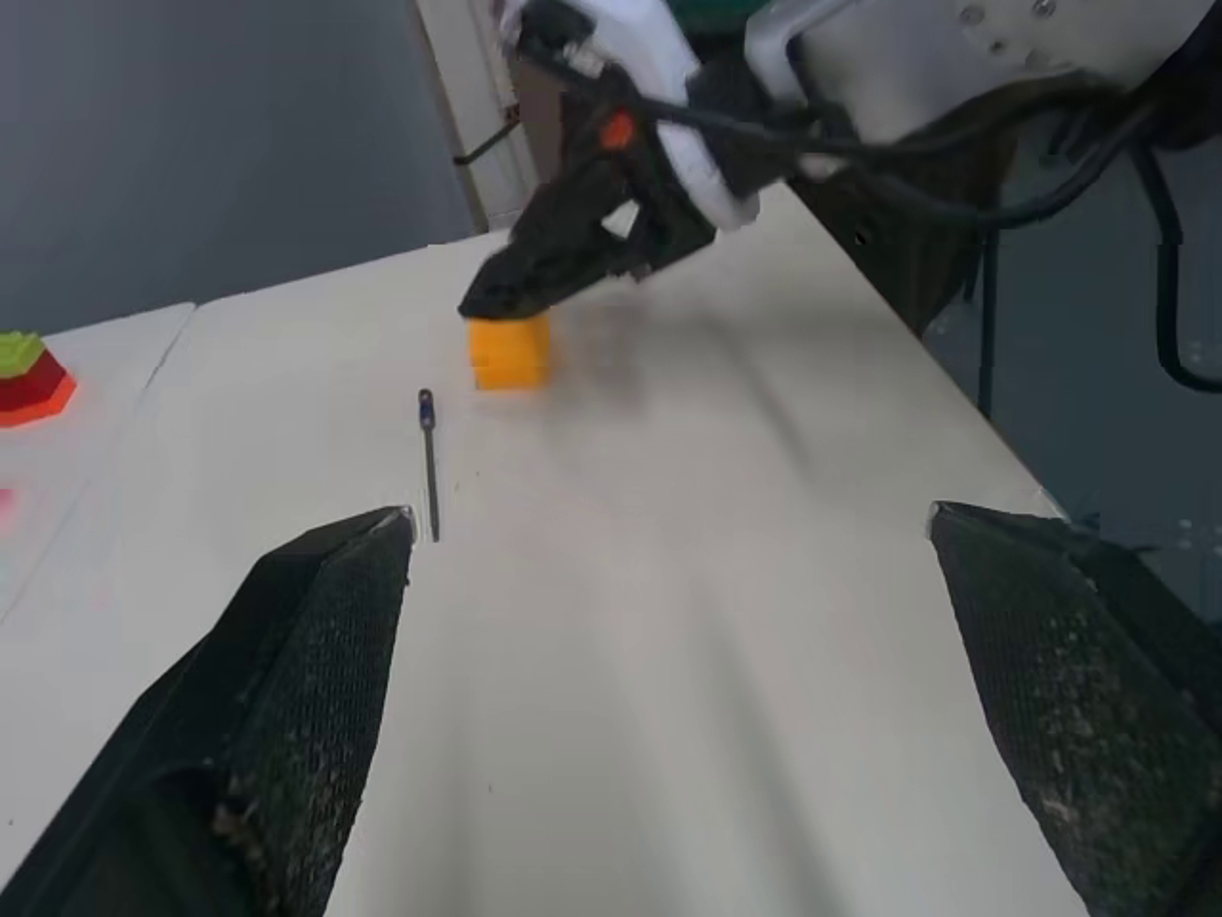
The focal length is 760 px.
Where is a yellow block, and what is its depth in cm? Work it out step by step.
Pixel: (510, 352)
Endpoints: (470, 355), (548, 350)
Size in pixels = √((548 - 470)² + (355 - 350)²) = 78 px
Real size ≈ 3.6 cm
Distance = focal length · real size / size in pixels = 760 · 3.6 / 78 = 35.1 cm
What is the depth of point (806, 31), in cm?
21.7
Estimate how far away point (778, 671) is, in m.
0.219
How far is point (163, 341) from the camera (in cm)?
48.7
